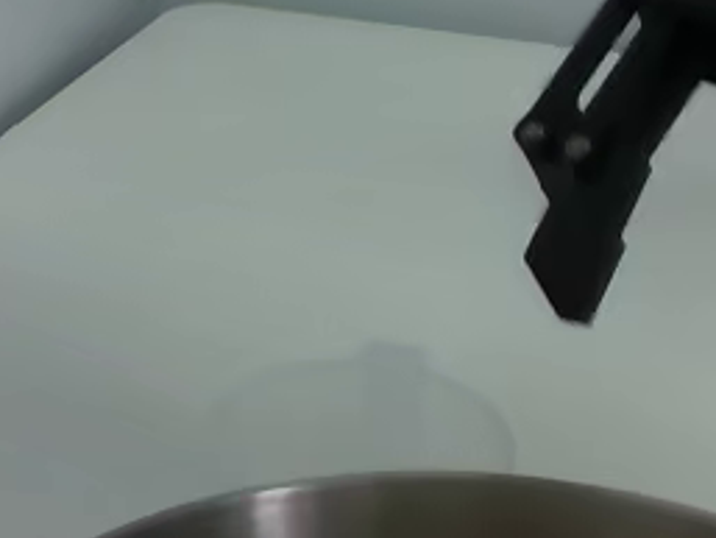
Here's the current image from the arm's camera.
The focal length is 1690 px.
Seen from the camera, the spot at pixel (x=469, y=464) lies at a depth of 0.519 meters.
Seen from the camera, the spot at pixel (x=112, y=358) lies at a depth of 0.566 meters.
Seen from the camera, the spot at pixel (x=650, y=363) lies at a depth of 0.579 meters.
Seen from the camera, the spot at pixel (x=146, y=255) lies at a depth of 0.636 meters.
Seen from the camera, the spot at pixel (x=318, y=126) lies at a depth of 0.754 meters.
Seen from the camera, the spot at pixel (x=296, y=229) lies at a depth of 0.658 meters.
